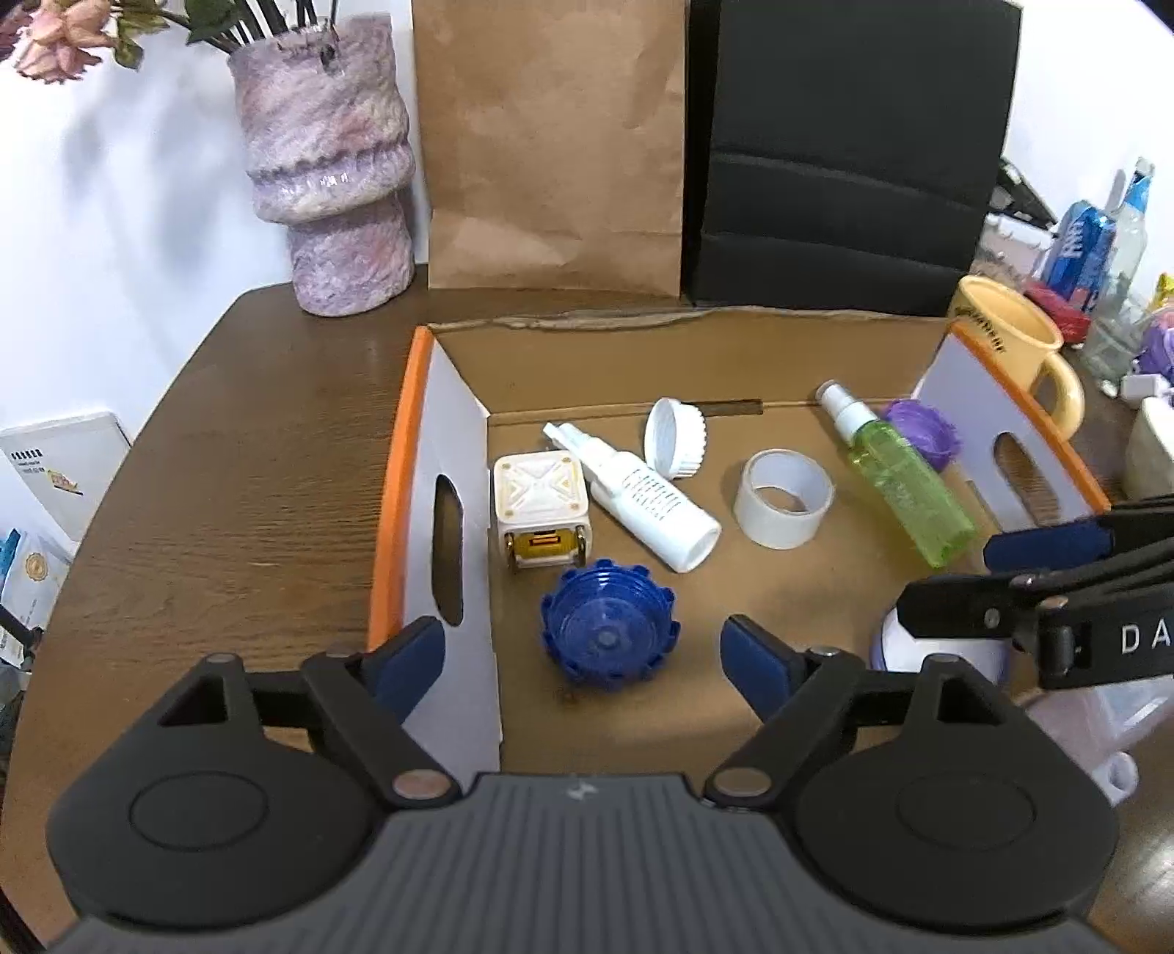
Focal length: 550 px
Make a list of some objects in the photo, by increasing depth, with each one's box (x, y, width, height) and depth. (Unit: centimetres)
- blue plastic cap: [541, 559, 139, 130], 20.9 cm
- white plastic bottle: [544, 423, 177, 150], 22.9 cm
- white cube: [493, 450, 98, 117], 23.0 cm
- green bottle: [816, 381, 159, 188], 23.1 cm
- white bottle cap: [643, 398, 64, 81], 25.3 cm
- white bottle cap: [543, 423, 73, 58], 25.6 cm
- white tape roll: [734, 449, 100, 101], 26.3 cm
- yellow mug: [948, 276, 137, 164], 27.7 cm
- purple plastic cap: [882, 399, 79, 74], 28.1 cm
- white bottle cap: [816, 381, 62, 65], 28.6 cm
- cardboard box: [368, 309, 740, 476], 28.9 cm
- pink textured vase: [229, 15, 186, 301], 29.0 cm
- brown paper bag: [413, 0, 272, 296], 33.7 cm

